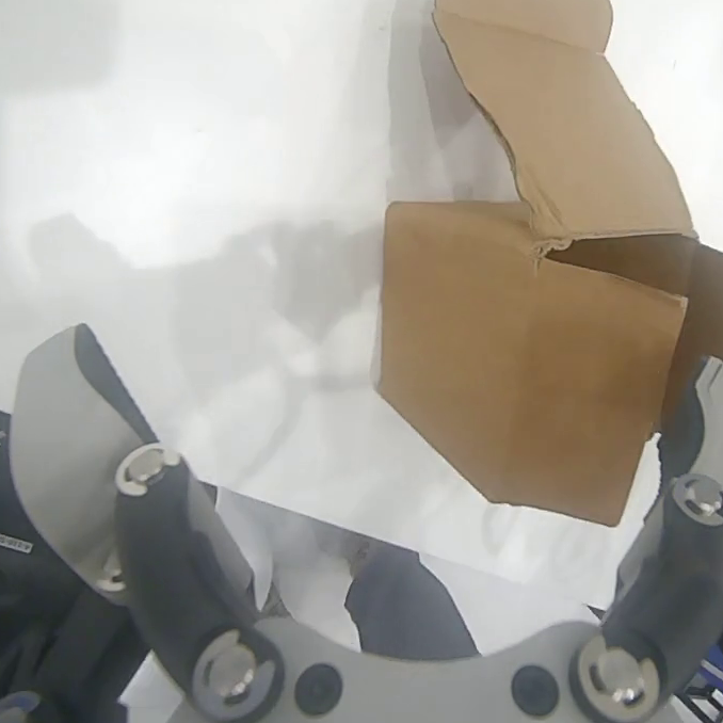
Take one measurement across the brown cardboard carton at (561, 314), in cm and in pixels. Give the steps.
Physical span ≈ 15.9 cm
Endpoints: (523, 505), (612, 70)
Span in pixels = √((612 − 523)² + (505 − 70)²) = 444 px
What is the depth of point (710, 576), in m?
0.073
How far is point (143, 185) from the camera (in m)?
0.150
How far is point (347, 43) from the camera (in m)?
0.166
